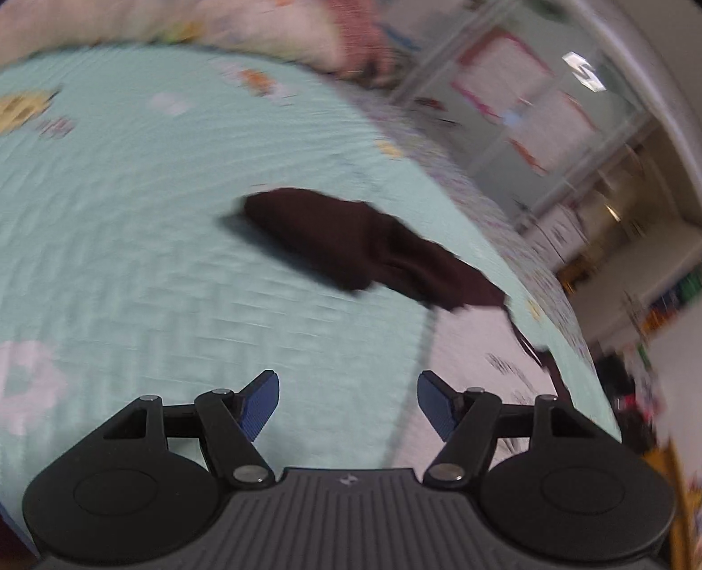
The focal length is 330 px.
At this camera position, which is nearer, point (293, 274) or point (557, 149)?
point (293, 274)

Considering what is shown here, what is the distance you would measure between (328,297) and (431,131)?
2261 mm

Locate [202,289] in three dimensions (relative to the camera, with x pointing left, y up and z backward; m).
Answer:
(0.099, -0.002, -0.206)

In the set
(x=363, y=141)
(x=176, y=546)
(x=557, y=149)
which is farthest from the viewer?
(x=557, y=149)

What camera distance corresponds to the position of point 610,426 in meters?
0.744

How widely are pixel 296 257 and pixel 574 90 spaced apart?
2512mm

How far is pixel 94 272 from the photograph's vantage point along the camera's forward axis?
0.152 metres

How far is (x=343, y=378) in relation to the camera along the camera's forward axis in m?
0.242

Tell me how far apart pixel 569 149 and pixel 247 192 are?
245.8cm

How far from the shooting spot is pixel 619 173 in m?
2.072

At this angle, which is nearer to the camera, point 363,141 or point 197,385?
point 197,385

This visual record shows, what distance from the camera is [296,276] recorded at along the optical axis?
0.279 m

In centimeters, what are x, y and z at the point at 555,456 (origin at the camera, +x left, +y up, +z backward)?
(-4.4, -3.6, -5.4)

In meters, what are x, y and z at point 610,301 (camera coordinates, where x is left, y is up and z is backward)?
(-2.322, -0.125, -2.319)

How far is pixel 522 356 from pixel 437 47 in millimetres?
2259

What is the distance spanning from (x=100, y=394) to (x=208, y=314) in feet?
0.293

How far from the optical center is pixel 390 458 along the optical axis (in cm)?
21.5

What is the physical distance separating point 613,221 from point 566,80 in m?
1.671

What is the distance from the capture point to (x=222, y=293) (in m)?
0.216

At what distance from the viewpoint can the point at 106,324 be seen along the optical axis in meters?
0.143

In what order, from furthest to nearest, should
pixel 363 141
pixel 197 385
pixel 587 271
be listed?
pixel 587 271
pixel 363 141
pixel 197 385

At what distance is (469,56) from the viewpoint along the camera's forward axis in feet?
5.921

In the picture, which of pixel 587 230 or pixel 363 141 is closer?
pixel 363 141
